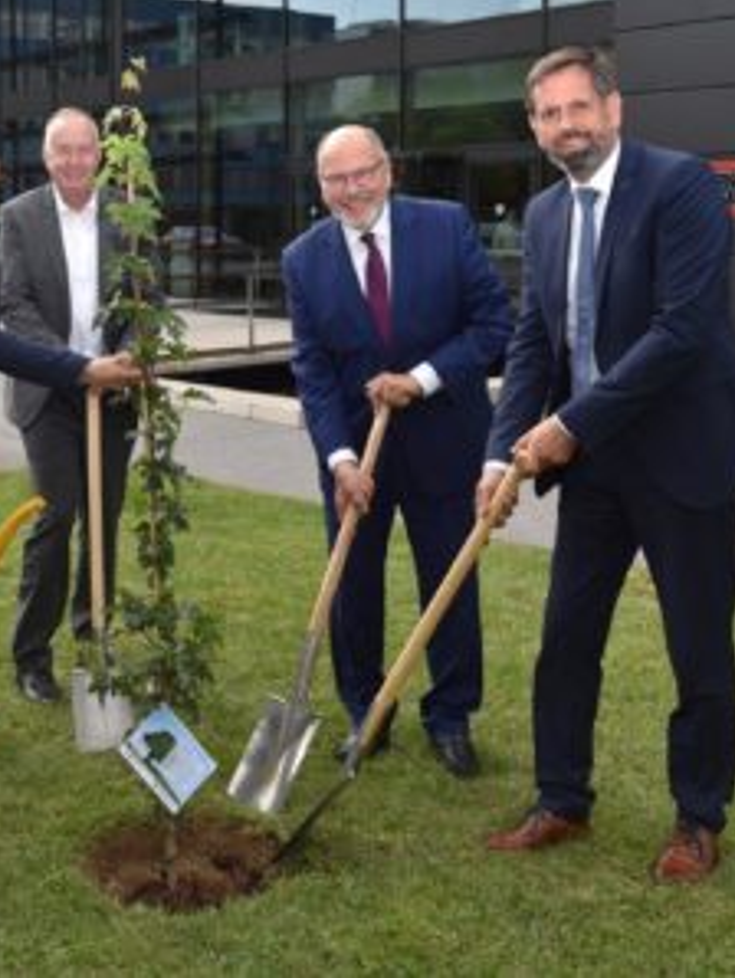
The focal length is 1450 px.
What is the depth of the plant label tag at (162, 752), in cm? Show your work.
Endpoints: (136, 722), (198, 792)
Actual span ≈ 23.1 cm
Span in pixels = √((198 − 136)² + (792 − 722)²) = 94 px
Distance = focal length × actual span ÷ span in pixels = 1450 × 23.1 ÷ 94 = 356.3 cm
